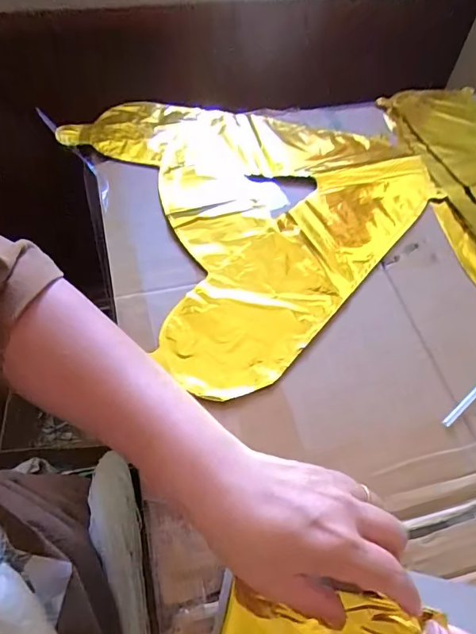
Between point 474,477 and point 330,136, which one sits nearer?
point 474,477

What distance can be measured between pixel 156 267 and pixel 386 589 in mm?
311

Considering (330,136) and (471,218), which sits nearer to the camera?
(471,218)

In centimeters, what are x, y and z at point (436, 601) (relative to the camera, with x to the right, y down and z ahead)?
(12.5, 18.0, 27.1)

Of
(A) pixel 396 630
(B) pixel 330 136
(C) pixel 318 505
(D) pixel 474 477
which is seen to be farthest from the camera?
(B) pixel 330 136

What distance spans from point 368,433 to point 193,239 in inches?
9.24

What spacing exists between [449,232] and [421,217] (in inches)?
1.25

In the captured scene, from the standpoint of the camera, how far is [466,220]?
48.0 cm

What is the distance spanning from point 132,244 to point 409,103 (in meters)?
0.428

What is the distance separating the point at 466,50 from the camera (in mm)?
838

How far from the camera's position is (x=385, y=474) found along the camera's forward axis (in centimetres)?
31.9

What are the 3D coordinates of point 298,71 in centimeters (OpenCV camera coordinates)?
(9.3, -37.7, 71.9)

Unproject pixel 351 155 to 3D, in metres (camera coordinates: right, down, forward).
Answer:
(0.130, -0.186, 0.534)

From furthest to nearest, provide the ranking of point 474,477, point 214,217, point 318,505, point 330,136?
point 330,136 > point 214,217 > point 474,477 > point 318,505

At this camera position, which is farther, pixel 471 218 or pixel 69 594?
pixel 471 218

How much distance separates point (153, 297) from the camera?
0.398 m

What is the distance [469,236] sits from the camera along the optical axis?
1.533 feet

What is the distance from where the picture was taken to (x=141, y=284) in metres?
0.405

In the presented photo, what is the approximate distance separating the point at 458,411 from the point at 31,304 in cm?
31.7

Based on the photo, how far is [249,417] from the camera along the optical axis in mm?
337

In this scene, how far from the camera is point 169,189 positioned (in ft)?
1.581

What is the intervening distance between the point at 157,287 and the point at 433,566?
0.993ft

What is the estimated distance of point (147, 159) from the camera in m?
0.509
